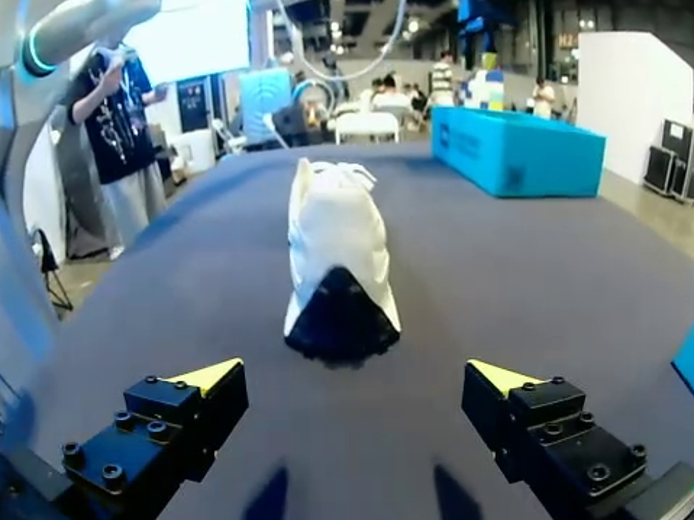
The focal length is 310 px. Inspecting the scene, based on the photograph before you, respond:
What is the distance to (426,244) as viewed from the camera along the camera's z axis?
364mm

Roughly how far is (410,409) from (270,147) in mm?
3253

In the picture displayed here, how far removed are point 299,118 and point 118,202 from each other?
1.884 meters

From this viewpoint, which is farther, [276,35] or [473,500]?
[276,35]

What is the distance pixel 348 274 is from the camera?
0.609ft

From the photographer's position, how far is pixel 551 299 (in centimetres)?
25.5

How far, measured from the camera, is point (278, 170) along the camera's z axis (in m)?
0.719

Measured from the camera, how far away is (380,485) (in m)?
0.135

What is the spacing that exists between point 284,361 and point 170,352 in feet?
0.352

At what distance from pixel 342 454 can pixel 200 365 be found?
133 mm

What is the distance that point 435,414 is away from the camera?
0.173 m

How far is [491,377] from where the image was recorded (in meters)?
0.091

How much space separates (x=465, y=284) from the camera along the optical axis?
290mm

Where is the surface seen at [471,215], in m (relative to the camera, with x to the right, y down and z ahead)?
(0.189, -0.068, 0.433)

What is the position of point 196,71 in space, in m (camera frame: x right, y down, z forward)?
(-0.936, -1.148, 1.444)

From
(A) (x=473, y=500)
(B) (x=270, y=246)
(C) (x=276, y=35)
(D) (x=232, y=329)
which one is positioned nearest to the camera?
(A) (x=473, y=500)

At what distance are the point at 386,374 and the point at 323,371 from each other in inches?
1.78

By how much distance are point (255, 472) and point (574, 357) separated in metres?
0.250

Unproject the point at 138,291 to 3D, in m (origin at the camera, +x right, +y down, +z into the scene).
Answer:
(-0.252, 0.039, 0.304)

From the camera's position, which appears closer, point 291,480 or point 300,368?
point 291,480

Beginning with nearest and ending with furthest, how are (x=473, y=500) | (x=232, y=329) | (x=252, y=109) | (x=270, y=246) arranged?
(x=473, y=500)
(x=232, y=329)
(x=270, y=246)
(x=252, y=109)

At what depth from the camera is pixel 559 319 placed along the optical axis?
0.229 meters

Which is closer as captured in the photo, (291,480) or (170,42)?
(291,480)
